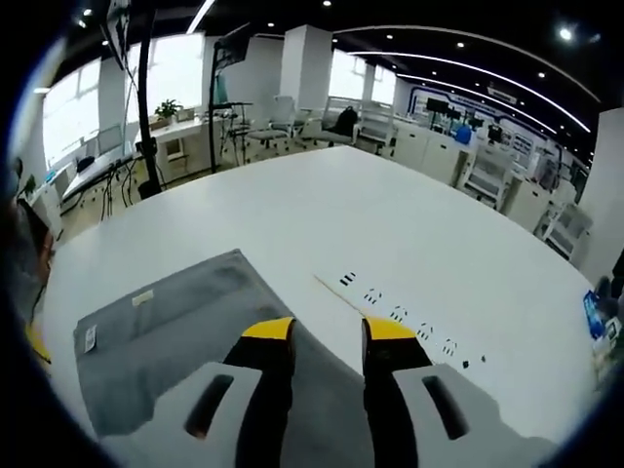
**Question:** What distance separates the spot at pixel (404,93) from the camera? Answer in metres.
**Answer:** The depth is 5.27 meters.

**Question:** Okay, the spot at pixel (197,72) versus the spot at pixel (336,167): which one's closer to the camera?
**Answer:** The spot at pixel (336,167) sits closer.

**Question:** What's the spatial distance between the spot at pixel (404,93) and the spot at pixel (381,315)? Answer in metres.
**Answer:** That's roughly 7.25 meters.

